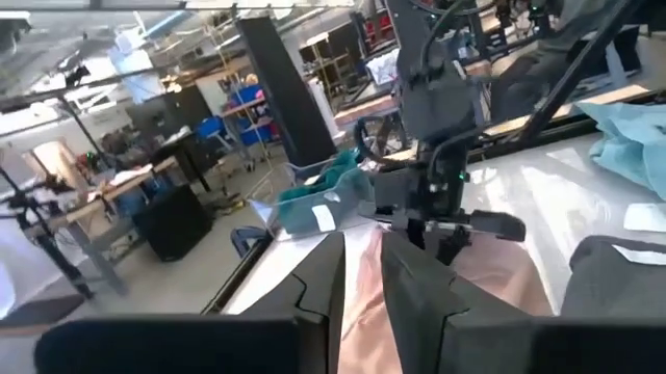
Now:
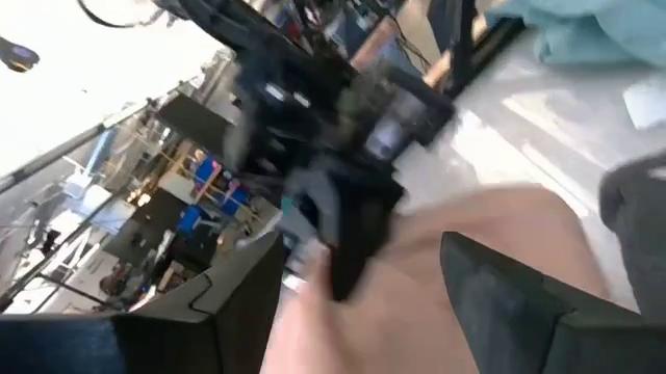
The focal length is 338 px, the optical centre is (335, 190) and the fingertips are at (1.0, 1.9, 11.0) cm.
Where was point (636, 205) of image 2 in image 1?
[596, 258]
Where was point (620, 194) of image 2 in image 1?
[590, 249]
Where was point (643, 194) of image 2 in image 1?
[603, 254]
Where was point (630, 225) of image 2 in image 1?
[584, 267]
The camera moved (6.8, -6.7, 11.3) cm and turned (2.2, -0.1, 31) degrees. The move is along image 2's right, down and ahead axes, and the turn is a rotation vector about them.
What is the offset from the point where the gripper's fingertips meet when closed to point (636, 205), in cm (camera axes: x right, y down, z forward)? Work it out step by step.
In image 1: (596, 258)
Lens distortion: small
With the camera's turn undone = (596, 258) rotated by (-2.2, 0.1, -31) degrees = (598, 126)
Parallax in y = 126 − 205 = -79 px
Pixels from centre = 126 − 190 = -64 px
Depth = (focal length × move down − pixels from centre × move ahead) ÷ parallax = (338 × (-6.7) − (-64) × 11.3) ÷ (-79) = (-2264.6 − (-723.2)) ÷ (-79) = -1541.4 ÷ (-79) = 19.5 cm
Right of the camera ≈ 17.6 cm
Down from the camera ≈ 0.9 cm
From the fingertips = (right, down, depth) − fingertips = (17.6, 0.9, 19.5) − (1.0, 1.9, 11.0) = (16.6, -1.0, 8.5) cm
Between the fingers? no
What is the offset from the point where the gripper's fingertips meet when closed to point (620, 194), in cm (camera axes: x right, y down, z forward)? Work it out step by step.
In image 1: (590, 249)
Lens distortion: small
With the camera's turn undone = (590, 249) rotated by (-2.2, 0.1, -31) degrees = (588, 121)
Parallax in y = 121 − 194 = -73 px
Pixels from centre = 121 − 190 = -69 px
Depth = (focal length × move down − pixels from centre × move ahead) ÷ parallax = (338 × (-6.7) − (-69) × 11.3) ÷ (-73) = (-2264.6 − (-779.7)) ÷ (-73) = -1484.9 ÷ (-73) = 20.3 cm
Right of the camera ≈ 17.4 cm
Down from the camera ≈ 0.3 cm
From the fingertips = (right, down, depth) − fingertips = (17.4, 0.3, 20.3) − (1.0, 1.9, 11.0) = (16.4, -1.6, 9.3) cm
Between the fingers? no
